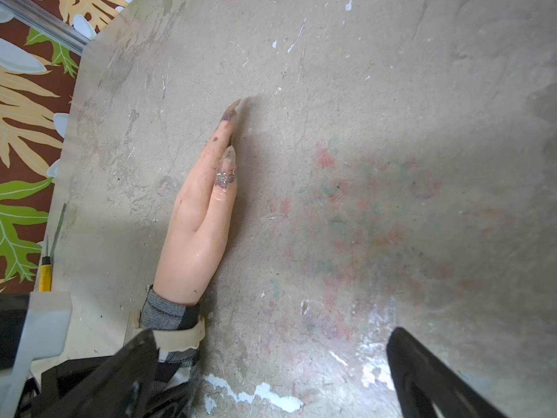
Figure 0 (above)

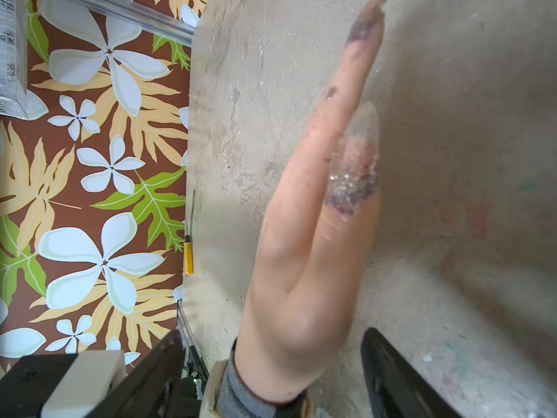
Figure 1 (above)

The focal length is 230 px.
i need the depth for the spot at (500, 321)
0.100 metres.
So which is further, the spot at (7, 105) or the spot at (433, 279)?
The spot at (7, 105).
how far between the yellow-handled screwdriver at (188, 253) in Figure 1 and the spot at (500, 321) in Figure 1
0.571 metres.
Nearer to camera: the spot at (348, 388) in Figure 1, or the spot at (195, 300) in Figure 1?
The spot at (348, 388) in Figure 1.
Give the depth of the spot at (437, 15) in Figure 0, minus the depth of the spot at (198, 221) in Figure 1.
-0.364 metres.
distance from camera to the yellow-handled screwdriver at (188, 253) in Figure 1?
0.573 metres.
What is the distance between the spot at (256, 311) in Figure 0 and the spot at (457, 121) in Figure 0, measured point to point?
0.187 metres.
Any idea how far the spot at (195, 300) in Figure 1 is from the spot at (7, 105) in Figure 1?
0.498 metres.
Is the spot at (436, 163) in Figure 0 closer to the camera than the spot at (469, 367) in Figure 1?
No.
